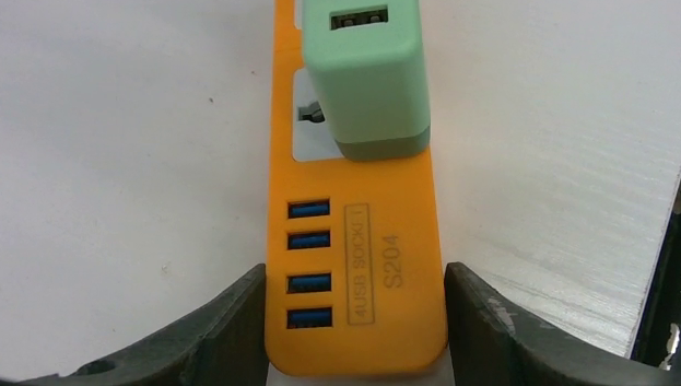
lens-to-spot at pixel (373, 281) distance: 12 cm
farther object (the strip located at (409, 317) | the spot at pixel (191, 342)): the strip located at (409, 317)
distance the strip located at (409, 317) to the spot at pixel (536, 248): 6 cm
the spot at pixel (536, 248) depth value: 15 cm
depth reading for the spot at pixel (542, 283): 14 cm
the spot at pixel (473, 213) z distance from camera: 16 cm
